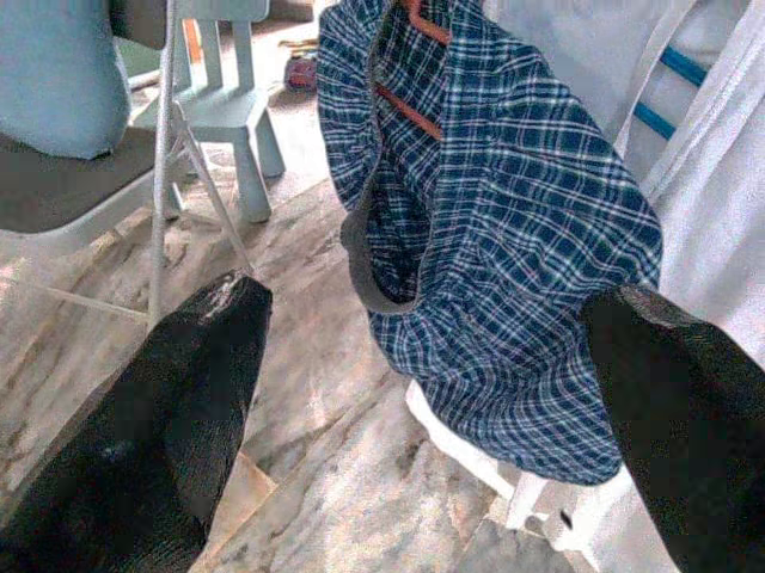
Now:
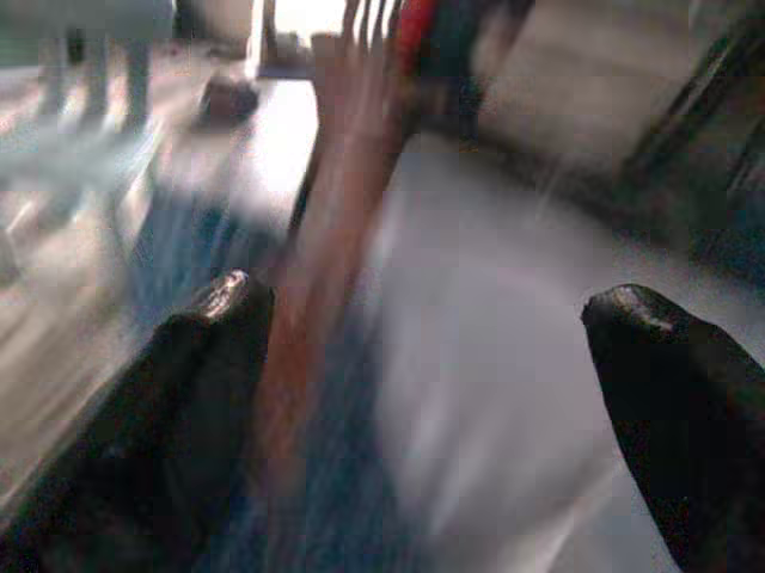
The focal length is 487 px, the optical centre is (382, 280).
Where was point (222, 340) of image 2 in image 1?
on the gripper
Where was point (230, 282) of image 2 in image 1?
on the gripper
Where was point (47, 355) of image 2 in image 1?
[199, 272]
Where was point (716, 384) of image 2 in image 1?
on the gripper
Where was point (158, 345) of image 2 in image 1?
on the gripper
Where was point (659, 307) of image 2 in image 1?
on the gripper
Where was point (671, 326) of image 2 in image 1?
on the gripper
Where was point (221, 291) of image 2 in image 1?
on the gripper
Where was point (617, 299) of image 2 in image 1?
on the gripper
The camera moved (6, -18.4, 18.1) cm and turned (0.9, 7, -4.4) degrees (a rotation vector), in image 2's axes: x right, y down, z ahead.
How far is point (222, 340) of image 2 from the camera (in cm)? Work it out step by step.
Match in image 1: it moves with the camera, so can't triangulate
Depth ≈ 7.5 cm
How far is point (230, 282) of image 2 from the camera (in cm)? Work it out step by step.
Match in image 1: it moves with the camera, so can't triangulate
Depth ≈ 9.1 cm
